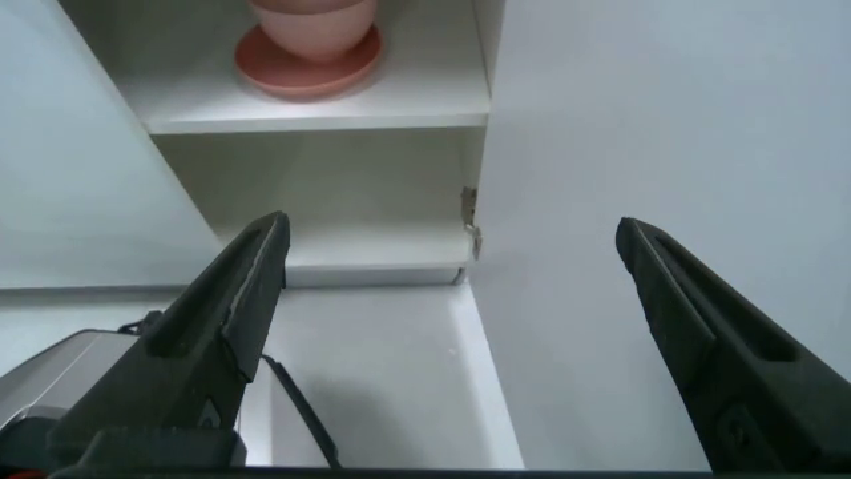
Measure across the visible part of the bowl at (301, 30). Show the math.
True size: about 11.6 cm
Endpoints: (263, 30), (367, 30)
Size in pixels = 367 - 263 = 104 px
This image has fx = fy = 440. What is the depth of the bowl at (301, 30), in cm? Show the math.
Distance from the camera = focal length * true size / size in pixels = 440 * 11.6 / 104 = 49.1 cm
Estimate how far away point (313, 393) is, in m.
0.707
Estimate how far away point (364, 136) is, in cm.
81.7
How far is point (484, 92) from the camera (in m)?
0.511
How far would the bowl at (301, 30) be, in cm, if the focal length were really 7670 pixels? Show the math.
Distance from the camera = focal length * true size / size in pixels = 7670 * 11.6 / 104 = 855.5 cm
